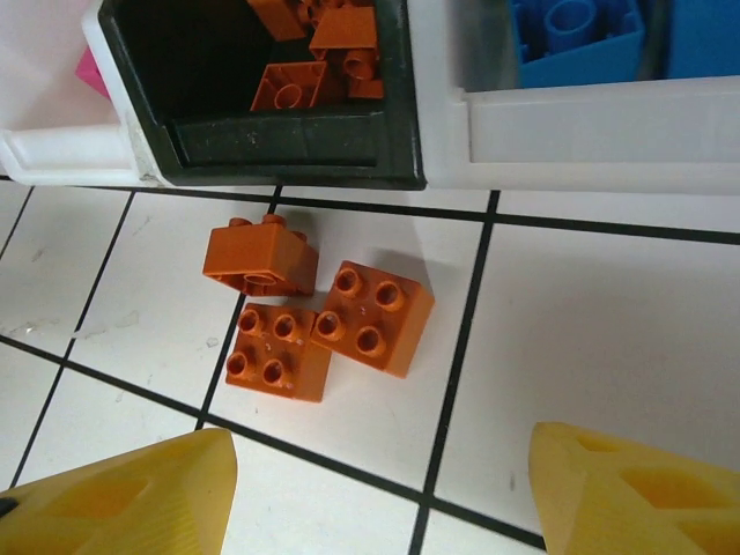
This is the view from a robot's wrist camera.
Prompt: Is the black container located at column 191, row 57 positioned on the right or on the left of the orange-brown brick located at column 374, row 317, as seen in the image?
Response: left

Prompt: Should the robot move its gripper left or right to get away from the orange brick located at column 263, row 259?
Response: right

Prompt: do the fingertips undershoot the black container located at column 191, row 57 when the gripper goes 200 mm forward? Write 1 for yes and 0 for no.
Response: 0

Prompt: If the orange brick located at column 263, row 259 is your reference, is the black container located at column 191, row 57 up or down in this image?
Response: up

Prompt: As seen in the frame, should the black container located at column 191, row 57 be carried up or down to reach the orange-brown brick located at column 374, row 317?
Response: down

